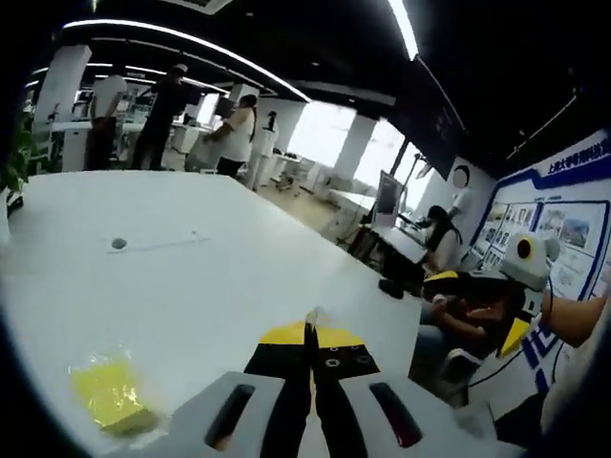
in the picture how much farther away the point at 275,172 is than the white table at 191,277
I need it in cm. No need to be exact. Write numbers in words.
Four hundred thirty-four centimetres.

in the picture how much farther away the point at 316,224 is than the point at 236,351
I need it in cm. No need to be exact. Write numbers in words.
Three hundred twenty-two centimetres.

in the picture how much farther away the point at 263,157 is than the point at 311,280
I need it in cm. No need to be exact. Write numbers in words.
Two hundred eighty-three centimetres.

depth from camera for the point at 345,288
I need it in cm. No need to be exact. Write numbers in words.
Fifty-four centimetres.

How far is the point at 346,280 from me, looking through this camera? I need it in cm. No need to be exact. Write numbers in words.
Fifty-eight centimetres.

what's the real distance the white table at 191,277 to the point at 346,280
I need it in cm. No need to be exact. Write numbers in words.
Forty-two centimetres.

